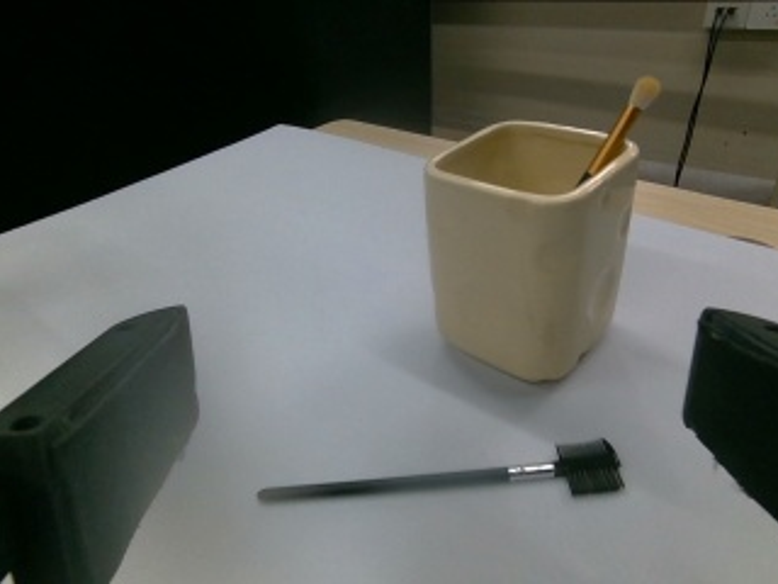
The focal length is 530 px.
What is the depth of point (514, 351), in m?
0.266
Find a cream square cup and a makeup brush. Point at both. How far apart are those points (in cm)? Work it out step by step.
Cream square cup: at (526, 227), depth ≈ 22.1 cm
Makeup brush: at (647, 86), depth ≈ 23.7 cm
Offset in the image plane ≈ 8.9 cm
Depth offset = 23.7 - 22.1 = 1.6 cm
Distance = sqrt(offset in the image plane^2 + depth offset^2) = sqrt(8.9^2 + 1.6^2) = 9.0 cm
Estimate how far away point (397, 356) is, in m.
0.310
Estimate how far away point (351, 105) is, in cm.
128.2
